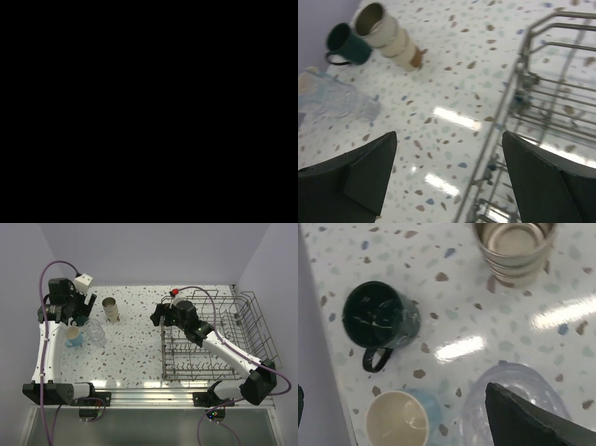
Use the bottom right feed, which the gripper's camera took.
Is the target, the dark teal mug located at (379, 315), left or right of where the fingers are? Left.
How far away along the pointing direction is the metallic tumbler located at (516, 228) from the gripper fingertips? 0.244 m.
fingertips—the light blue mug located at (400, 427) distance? 0.296 m.
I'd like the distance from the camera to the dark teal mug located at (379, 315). 0.484 m.
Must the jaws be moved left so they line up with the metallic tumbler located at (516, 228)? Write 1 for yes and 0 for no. 0
